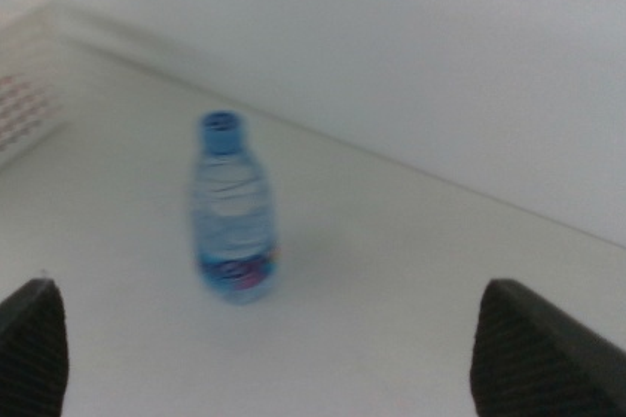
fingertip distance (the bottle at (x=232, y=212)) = 13.7 inches
